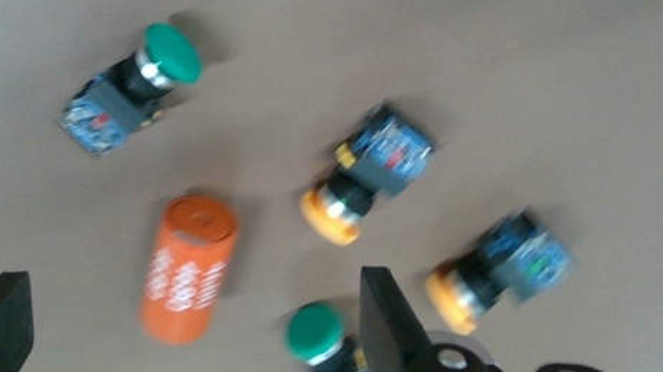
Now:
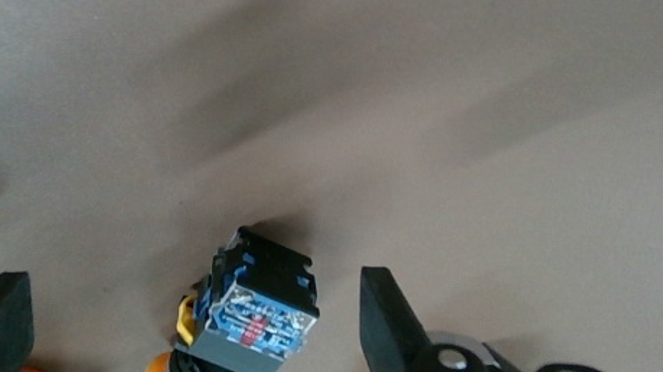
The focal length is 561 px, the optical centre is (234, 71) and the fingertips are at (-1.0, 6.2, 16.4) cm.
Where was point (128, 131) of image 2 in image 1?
[328, 24]
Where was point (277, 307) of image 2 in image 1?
[412, 145]
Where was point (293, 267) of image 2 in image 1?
[419, 124]
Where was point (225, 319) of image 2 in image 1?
[377, 150]
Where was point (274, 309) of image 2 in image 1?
[410, 146]
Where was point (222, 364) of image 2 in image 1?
[368, 183]
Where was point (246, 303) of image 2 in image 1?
[394, 139]
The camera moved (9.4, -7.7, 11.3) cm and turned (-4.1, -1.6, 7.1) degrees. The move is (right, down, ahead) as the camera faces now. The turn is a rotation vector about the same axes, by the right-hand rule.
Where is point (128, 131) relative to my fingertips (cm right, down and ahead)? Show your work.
Same point in image 1: (328, 24)
Lens distortion: small
Without the rotation = (328, 24) rotated by (4.1, 1.6, -7.1) degrees = (336, -29)
Parallax in x = 336 - 128 = 208 px
Pixels from centre = 336 - 234 = 102 px
Depth = (focal length × move right - pixels from centre × move ahead) / parallax = (561 × 9.4 - 102 × 11.3) / 208 = (5273.4 - 1152.6) / 208 = 4120.8 / 208 = 19.8 cm
Right of the camera = (x - centre x) × depth / focal length = (128 - 234) × 19.8 / 561 = -3.7 cm
Down from the camera = (y - centre y) × depth / focal length = (131 - 71) × 19.8 / 561 = 2.1 cm
From the fingertips = (right, down, depth) - fingertips = (-3.7, 2.1, 19.8) - (-1.0, 6.2, 16.4) = (-2.7, -4.1, 3.4) cm
Between the fingers? no
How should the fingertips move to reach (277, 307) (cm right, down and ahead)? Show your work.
Same point in image 1: (412, 145)
Lens distortion: small
Without the rotation = (412, 145) rotated by (4.1, 1.6, -7.1) degrees = (434, 82)
Parallax in y = 82 - 307 = -225 px
Pixels from centre = 82 - 71 = 11 px
Depth = (focal length × move down - pixels from centre × move ahead) / parallax = (561 × (-7.7) - 11 × 11.3) / (-225) = (-4319.7 - 124.3) / (-225) = -4444 / (-225) = 19.8 cm
Right of the camera = (x - centre x) × depth / focal length = (277 - 234) × 19.8 / 561 = 1.5 cm
Down from the camera = (y - centre y) × depth / focal length = (307 - 71) × 19.8 / 561 = 8.3 cm
From the fingertips = (right, down, depth) - fingertips = (1.5, 8.3, 19.8) - (-1.0, 6.2, 16.4) = (2.5, 2.1, 3.4) cm
Between the fingers? no
